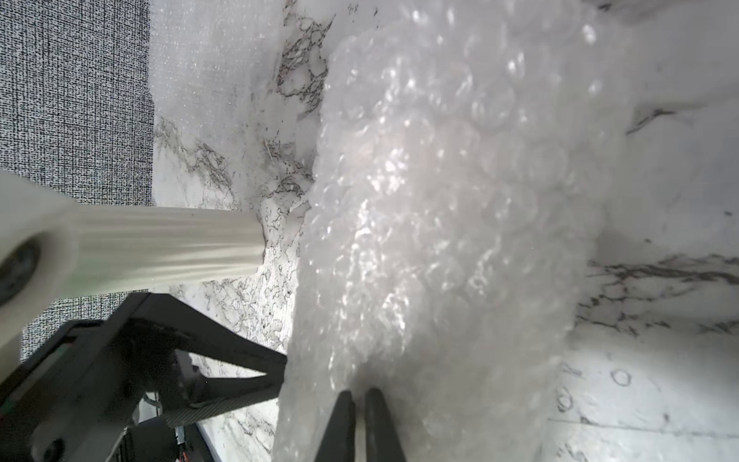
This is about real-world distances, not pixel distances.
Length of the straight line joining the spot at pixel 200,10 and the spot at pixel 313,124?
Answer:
0.300 meters
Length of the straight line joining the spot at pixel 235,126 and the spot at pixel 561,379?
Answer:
0.338 meters
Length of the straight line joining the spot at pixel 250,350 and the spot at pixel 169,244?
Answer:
0.131 meters
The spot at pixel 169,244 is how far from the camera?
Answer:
0.236 meters
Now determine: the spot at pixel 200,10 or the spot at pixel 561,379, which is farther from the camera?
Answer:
the spot at pixel 200,10
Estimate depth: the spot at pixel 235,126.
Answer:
0.333 meters
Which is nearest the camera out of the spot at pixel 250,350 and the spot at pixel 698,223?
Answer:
the spot at pixel 698,223
